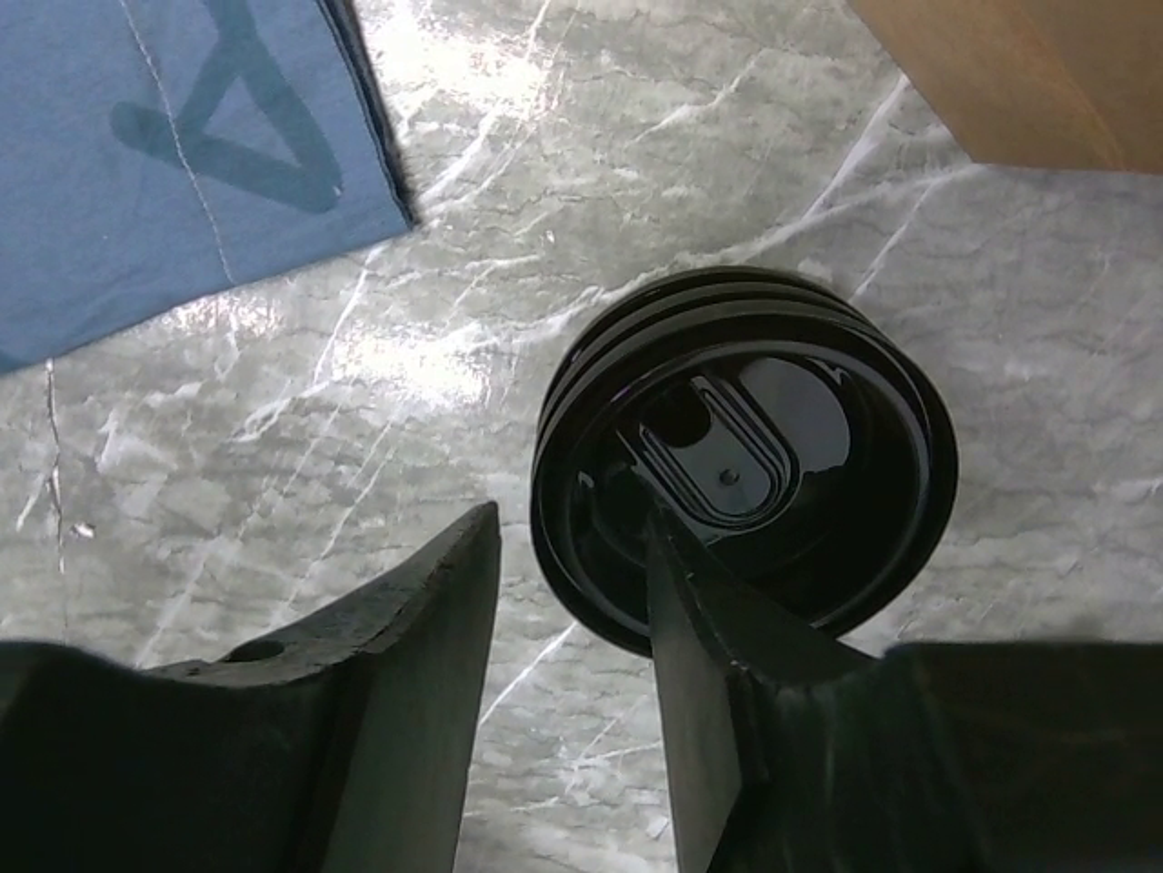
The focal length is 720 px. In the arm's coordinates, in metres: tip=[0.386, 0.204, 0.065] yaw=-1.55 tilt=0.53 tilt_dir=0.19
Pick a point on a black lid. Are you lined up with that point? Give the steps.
Black lid: at (733, 395)
Going straight down, the gripper lands at: (574, 506)
Gap right in the picture ~ 0.033 m
Gap up in the picture ~ 0.023 m
Picture right, in the arm's axes = (cos(yaw), sin(yaw)) = (cos(-1.55), sin(-1.55)) = (0.021, -1.000)
Picture up, in the arm's axes = (-sin(yaw), cos(yaw)) = (1.000, 0.021)
Move = gap right * picture right + gap up * picture up = 0.033 * (0.021, -1.000) + 0.023 * (1.000, 0.021) = (0.024, -0.033) m
New position = tip + move = (0.386, 0.204) + (0.024, -0.033) = (0.410, 0.171) m
Distance to move = sqrt(0.024**2 + (-0.033)**2) = 0.041 m
Lined up (within 0.02 m)? 0.041 >= 0.02, so no
